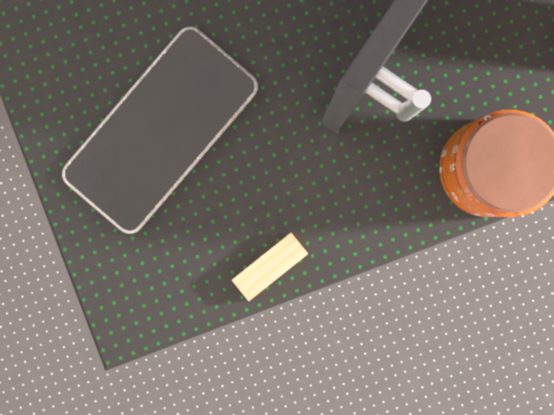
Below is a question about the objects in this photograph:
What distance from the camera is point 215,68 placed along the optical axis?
1.371m

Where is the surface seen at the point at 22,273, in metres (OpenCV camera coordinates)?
(-0.314, 0.082, 2.275)

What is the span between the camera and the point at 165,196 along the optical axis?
4.498 feet

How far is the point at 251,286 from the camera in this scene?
1.359 metres

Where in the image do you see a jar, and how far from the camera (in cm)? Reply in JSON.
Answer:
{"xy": [499, 165], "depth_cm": 122.6}

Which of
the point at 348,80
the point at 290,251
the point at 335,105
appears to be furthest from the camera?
the point at 290,251

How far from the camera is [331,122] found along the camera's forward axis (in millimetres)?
1290

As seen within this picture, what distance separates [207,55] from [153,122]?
0.064 m

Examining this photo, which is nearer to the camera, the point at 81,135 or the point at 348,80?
the point at 348,80

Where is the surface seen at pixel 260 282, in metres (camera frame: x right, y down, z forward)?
(-0.012, 0.055, 1.359)

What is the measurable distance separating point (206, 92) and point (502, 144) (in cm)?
25.3

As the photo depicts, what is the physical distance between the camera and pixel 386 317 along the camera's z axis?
2.274 m

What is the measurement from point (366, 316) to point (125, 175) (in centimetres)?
94.5

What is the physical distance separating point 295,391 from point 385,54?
1369 mm

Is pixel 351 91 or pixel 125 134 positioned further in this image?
pixel 125 134

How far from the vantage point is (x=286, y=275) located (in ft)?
4.521

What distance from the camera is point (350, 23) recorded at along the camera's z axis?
1.379 meters

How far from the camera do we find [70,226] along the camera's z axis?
4.522ft
